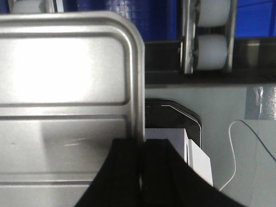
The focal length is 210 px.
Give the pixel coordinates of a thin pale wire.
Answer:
(233, 149)

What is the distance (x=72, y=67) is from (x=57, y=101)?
0.074 feet

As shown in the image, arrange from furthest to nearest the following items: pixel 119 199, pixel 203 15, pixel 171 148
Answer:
pixel 203 15 → pixel 171 148 → pixel 119 199

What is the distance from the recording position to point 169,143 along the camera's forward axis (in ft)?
0.359

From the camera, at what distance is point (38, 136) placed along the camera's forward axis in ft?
0.449

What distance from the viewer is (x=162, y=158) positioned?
0.096 meters

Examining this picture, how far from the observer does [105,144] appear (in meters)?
0.134

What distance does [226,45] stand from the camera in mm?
193

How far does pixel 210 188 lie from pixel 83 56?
0.298 feet

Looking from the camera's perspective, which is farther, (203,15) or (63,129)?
(203,15)

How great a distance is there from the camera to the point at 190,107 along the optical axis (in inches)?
36.21

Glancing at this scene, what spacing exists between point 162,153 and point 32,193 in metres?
0.104

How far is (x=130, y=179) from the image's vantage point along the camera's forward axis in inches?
3.19

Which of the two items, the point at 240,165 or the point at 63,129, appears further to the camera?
the point at 240,165

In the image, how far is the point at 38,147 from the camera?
5.46 inches

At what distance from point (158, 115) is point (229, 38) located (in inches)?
25.23

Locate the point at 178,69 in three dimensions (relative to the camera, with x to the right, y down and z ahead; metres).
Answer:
(0.041, -0.028, 0.219)

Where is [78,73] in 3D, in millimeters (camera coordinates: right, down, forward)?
(-34, -13, 124)
